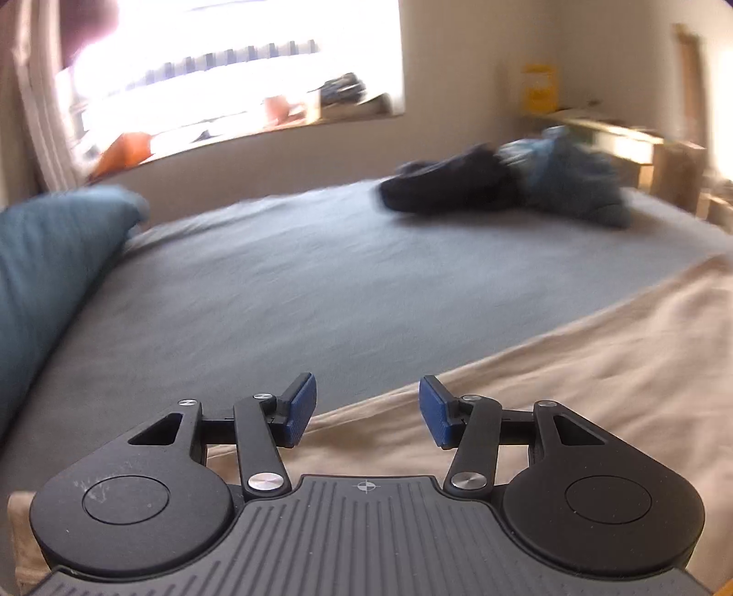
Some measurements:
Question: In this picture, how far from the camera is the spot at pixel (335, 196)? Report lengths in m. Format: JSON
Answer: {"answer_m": 0.689}

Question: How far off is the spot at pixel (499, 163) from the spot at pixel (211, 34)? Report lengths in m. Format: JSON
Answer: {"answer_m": 1.916}

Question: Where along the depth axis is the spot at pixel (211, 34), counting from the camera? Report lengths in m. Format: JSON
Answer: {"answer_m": 1.387}

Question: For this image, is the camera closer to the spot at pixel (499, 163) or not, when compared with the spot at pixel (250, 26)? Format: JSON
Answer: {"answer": true}

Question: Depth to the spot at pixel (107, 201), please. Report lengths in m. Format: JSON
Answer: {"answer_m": 0.458}

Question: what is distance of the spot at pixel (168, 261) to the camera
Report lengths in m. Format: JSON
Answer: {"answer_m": 0.490}

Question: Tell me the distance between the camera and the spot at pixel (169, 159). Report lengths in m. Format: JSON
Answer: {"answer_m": 1.123}

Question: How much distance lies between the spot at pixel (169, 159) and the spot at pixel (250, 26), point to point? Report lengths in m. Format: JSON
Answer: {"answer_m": 1.107}

